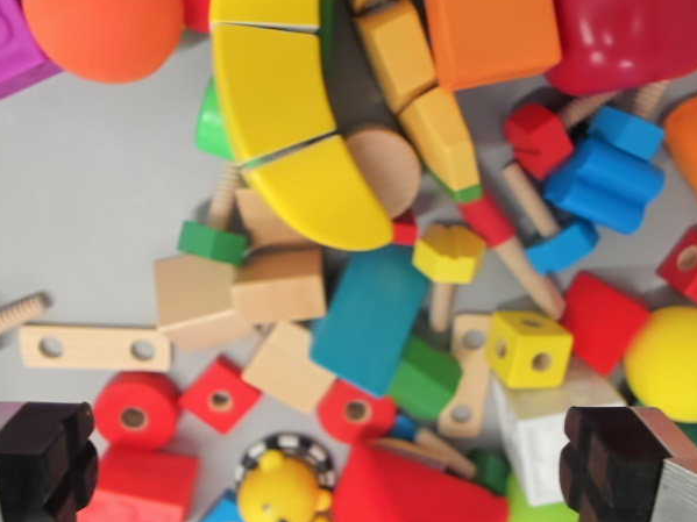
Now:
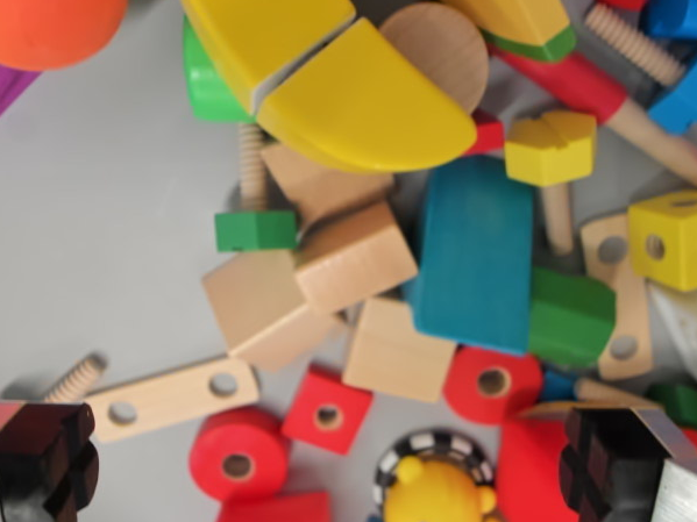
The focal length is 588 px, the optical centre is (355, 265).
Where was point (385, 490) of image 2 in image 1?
[246, 471]
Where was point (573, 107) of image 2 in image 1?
[474, 230]
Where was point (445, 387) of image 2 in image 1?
[319, 405]
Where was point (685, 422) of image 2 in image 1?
[485, 484]
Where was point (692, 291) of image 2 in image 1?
[516, 388]
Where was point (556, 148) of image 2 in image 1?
[450, 257]
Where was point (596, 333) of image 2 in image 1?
[438, 397]
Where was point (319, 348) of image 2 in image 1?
[231, 345]
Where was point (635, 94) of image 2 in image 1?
[521, 234]
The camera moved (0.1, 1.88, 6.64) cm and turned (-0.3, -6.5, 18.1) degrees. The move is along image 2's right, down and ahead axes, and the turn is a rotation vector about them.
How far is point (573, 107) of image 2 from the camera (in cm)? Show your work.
Match in image 1: (474, 230)
Lens distortion: small
With the camera's turn undone = (474, 230) rotated by (0.3, 6.5, -18.1) degrees = (526, 179)
Shift in y = 179 - 107 = 72 px
Pixels from centre = 179 - 265 = -86 px
Depth = (focal length · move down - pixels from centre · move ahead) / shift = (588 · 1.88 - (-86) · 6.64) / 72 = (1105.44 - (-571.04)) / 72 = 1676.48 / 72 = 23.3 cm
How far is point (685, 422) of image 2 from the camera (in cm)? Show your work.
Match in image 1: (485, 484)
Lens distortion: small
With the camera's turn undone = (485, 484) rotated by (0.3, 6.5, -18.1) degrees = (620, 425)
Shift in x = 620 - 685 = -65 px
Pixels from centre = 620 - 355 = 265 px
Depth = (focal length · move right - pixels from centre · move ahead) / shift = (588 · 0.1 - 265 · 6.64) / (-65) = (58.8 - 1759.6) / (-65) = -1700.8 / (-65) = 26.2 cm
